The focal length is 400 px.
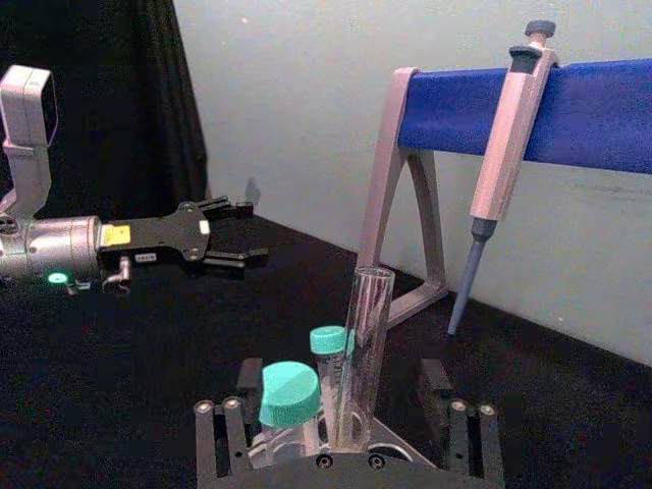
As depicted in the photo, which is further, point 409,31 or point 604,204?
point 409,31

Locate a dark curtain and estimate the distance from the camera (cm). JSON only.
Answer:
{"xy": [102, 102], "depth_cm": 88.5}

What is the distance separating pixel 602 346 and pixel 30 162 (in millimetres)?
547

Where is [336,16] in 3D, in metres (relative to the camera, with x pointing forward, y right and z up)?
(0.563, 0.019, 0.322)

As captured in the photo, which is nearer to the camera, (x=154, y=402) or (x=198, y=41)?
(x=154, y=402)

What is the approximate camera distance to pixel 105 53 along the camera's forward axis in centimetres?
86.5

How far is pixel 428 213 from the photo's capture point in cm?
46.2

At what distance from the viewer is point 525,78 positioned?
26.7 cm

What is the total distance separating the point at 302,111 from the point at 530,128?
0.462 metres

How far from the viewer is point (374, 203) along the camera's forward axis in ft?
1.318

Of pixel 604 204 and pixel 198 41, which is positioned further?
pixel 198 41

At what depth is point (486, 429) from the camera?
128 millimetres

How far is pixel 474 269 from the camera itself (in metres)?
0.313

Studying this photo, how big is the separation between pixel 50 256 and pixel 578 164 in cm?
41.8

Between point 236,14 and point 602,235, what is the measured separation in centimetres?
69.4

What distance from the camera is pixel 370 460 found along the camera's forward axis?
10.0cm

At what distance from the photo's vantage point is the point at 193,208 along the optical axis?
41.8 cm

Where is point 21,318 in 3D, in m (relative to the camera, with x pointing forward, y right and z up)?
(0.514, -0.390, -0.095)
